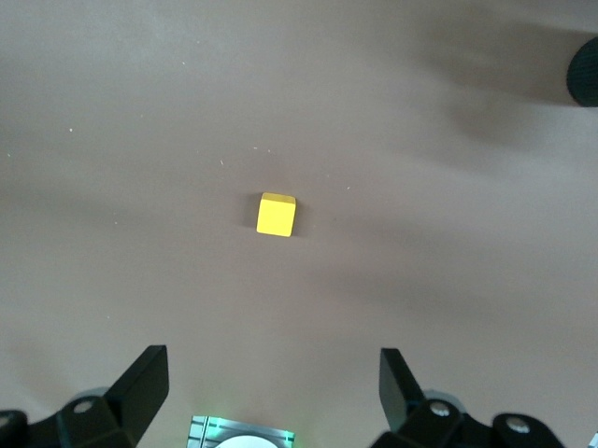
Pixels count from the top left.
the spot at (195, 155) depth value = 0.532 m
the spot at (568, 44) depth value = 0.497 m
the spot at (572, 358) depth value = 0.655 m
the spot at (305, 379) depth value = 0.656 m
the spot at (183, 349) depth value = 0.631 m
